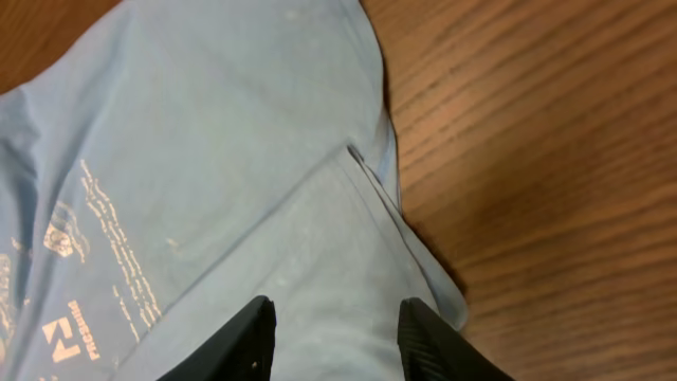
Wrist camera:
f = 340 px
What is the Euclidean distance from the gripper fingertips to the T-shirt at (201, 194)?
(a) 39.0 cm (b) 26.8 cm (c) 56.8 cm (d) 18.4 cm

d

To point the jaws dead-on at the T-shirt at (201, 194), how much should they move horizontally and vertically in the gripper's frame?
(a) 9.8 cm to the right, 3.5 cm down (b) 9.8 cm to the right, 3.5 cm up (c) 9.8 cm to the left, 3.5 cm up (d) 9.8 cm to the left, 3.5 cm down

d

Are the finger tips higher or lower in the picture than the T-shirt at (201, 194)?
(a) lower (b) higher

a

